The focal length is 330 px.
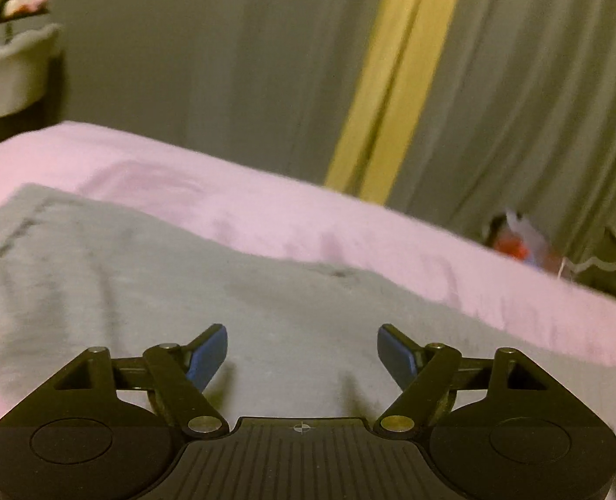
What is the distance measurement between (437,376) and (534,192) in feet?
4.529

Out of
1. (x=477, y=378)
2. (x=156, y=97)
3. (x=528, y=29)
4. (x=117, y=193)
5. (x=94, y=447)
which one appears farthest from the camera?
(x=156, y=97)

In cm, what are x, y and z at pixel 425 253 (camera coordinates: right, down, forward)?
(14.9, 0.4, 39.6)

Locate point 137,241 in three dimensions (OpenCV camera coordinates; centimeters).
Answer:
(-13.8, -0.8, 23.9)

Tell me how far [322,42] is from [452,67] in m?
0.434

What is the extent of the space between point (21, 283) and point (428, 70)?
112.7cm

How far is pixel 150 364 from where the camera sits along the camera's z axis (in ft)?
0.274

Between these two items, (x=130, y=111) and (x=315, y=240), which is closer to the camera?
(x=315, y=240)

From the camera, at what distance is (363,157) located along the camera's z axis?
1.101 metres

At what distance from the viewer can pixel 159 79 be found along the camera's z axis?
100.1 cm

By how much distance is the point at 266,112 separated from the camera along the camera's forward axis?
1044 millimetres

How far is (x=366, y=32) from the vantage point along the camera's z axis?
0.849 m

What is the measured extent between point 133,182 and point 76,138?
202 millimetres

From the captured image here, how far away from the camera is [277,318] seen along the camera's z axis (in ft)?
0.765

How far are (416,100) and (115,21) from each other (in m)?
1.173

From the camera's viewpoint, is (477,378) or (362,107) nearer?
(477,378)

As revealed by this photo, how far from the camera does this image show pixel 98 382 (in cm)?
6.8

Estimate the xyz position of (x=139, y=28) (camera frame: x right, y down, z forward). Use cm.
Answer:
(-61.8, -83.3, 88.1)

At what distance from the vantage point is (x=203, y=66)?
3.167 feet

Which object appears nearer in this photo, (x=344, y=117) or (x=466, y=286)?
(x=466, y=286)

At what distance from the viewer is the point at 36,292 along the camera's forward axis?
0.160 meters

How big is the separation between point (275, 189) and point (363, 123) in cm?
73.0

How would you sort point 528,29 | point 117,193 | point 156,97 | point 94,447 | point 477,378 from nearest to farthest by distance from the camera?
point 94,447, point 477,378, point 117,193, point 528,29, point 156,97
